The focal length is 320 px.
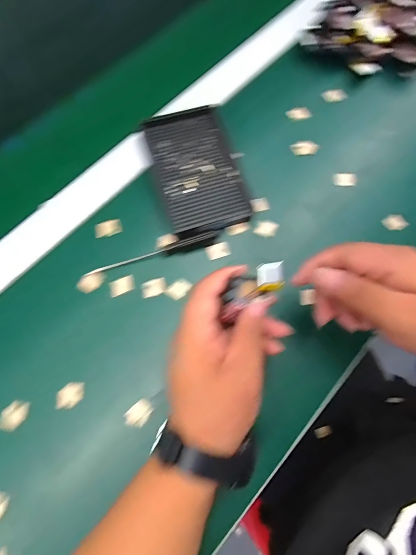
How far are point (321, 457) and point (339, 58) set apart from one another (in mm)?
514

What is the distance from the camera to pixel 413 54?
1.340 feet

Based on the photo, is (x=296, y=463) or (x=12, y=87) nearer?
(x=296, y=463)

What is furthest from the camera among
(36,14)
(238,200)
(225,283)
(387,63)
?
(36,14)

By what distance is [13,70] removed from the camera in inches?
29.04

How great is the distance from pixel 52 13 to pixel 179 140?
64.1cm

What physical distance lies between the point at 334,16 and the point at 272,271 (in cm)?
37.1

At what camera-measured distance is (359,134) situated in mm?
417

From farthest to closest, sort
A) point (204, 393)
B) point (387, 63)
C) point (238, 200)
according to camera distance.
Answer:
1. point (387, 63)
2. point (238, 200)
3. point (204, 393)

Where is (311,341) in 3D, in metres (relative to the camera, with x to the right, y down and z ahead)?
(0.105, 0.065, 0.323)

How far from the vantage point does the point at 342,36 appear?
39.8 centimetres

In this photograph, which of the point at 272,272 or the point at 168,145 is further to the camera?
the point at 168,145

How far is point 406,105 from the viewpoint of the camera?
409mm

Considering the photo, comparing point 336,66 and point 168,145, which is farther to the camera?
point 336,66

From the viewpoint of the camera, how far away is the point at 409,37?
1.307 ft

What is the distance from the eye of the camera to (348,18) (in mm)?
398

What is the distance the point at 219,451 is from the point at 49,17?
92.3cm

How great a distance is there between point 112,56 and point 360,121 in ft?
2.12

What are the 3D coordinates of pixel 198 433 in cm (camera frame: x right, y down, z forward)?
(-0.6, 10.7, 21.7)

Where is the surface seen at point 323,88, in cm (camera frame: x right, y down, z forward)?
(14.9, -24.4, 41.1)

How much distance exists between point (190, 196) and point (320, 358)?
0.21 meters

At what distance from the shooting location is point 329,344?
317 mm

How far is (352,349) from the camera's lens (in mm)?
309
